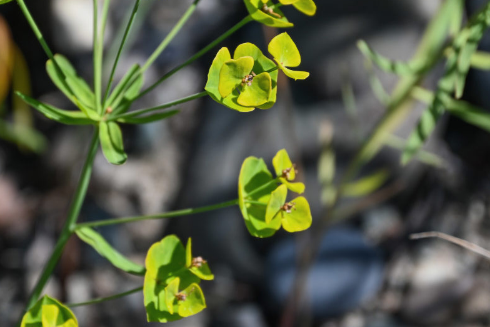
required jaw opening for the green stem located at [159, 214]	0.1 centimeters
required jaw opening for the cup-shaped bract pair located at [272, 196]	1.8 centimeters
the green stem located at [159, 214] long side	3.9 centimeters
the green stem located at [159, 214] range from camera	18.8 centimeters
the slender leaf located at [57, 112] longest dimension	1.9 centimeters
